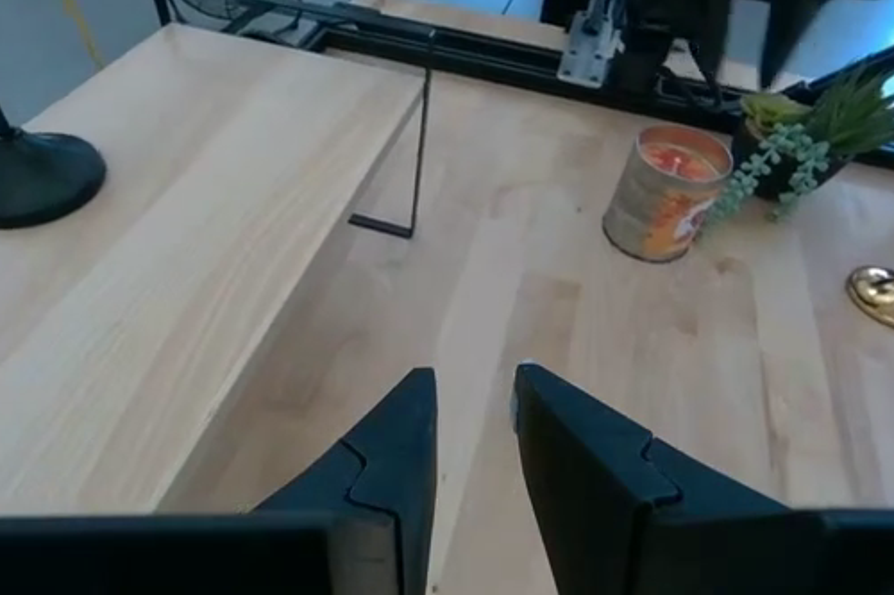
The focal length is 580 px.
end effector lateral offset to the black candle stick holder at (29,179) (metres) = 0.20 to the left
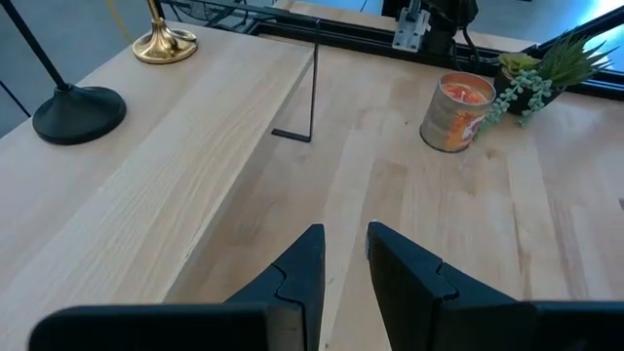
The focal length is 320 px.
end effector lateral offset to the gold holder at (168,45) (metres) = 0.17 to the left
